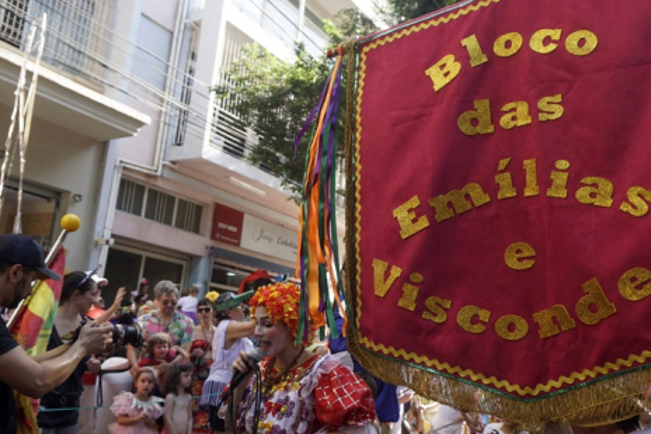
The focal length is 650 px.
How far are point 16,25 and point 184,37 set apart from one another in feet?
14.9

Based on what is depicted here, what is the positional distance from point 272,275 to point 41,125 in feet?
27.8

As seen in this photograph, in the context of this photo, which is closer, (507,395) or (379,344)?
(507,395)

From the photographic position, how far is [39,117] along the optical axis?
1124 centimetres

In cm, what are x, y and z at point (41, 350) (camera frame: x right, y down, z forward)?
(-143, 68, 333)

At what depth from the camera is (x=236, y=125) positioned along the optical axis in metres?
15.6

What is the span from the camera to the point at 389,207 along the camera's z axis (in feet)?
7.50

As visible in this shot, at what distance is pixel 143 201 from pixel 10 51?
4.66 meters

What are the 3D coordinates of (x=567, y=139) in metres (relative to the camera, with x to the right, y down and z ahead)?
(0.72, -0.23, 1.91)

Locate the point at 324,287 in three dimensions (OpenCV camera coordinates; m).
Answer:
(0.00, 0.27, 2.52)

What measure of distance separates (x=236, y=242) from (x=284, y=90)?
16.8ft

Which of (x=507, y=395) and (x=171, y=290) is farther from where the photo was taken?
(x=171, y=290)

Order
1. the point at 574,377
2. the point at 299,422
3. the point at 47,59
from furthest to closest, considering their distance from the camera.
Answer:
the point at 47,59, the point at 299,422, the point at 574,377

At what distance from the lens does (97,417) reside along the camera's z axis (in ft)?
22.0

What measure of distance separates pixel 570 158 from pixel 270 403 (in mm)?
1892

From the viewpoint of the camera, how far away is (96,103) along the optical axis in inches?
436

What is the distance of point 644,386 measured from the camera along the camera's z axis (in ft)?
5.55

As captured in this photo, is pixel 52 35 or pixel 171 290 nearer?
pixel 171 290

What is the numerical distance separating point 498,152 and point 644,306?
0.64 meters

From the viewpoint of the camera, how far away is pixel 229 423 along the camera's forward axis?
3.29 m

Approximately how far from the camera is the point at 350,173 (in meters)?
2.46

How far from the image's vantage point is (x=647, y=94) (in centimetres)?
182

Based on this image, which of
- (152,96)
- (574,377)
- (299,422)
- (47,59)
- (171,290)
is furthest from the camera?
(152,96)
